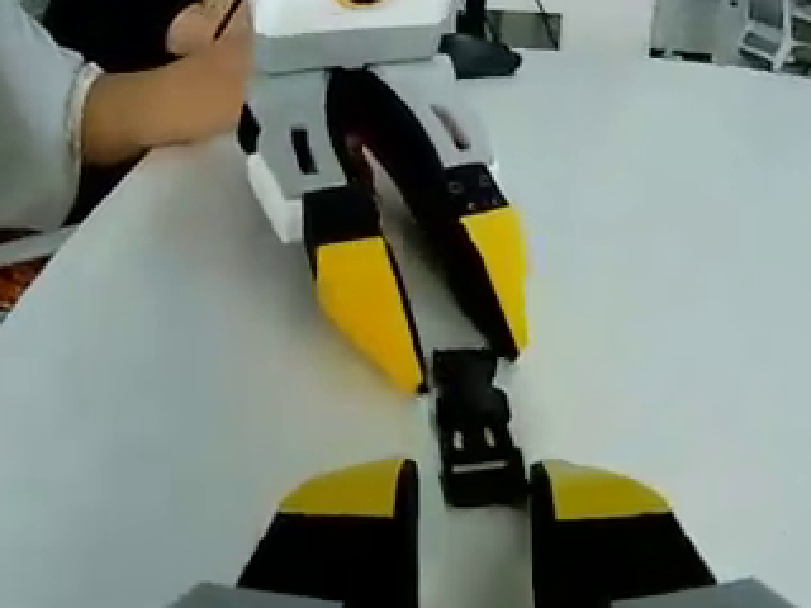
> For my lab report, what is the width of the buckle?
approximately 2.0 cm
